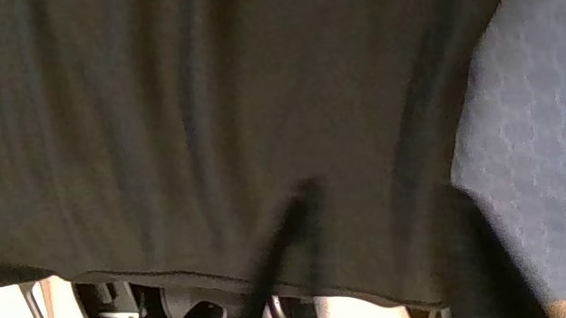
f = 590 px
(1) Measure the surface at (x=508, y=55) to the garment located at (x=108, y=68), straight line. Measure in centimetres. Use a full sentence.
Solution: In the real scene, the surface at (x=508, y=55) and the garment located at (x=108, y=68) are separated by 10.9 cm, point to point.
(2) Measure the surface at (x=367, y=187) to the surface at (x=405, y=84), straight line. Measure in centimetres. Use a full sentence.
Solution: In the real scene, the surface at (x=367, y=187) and the surface at (x=405, y=84) are separated by 3.8 cm, point to point.
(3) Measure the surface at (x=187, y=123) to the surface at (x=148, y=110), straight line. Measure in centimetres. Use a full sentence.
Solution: In the real scene, the surface at (x=187, y=123) and the surface at (x=148, y=110) are separated by 1.2 cm, point to point.
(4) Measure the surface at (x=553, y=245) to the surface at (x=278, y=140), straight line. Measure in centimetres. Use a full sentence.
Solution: In the real scene, the surface at (x=553, y=245) and the surface at (x=278, y=140) are separated by 9.0 cm, point to point.
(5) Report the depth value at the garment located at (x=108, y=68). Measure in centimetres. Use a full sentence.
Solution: The garment located at (x=108, y=68) appears at a camera distance of 17.4 cm.
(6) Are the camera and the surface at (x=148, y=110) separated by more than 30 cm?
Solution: no
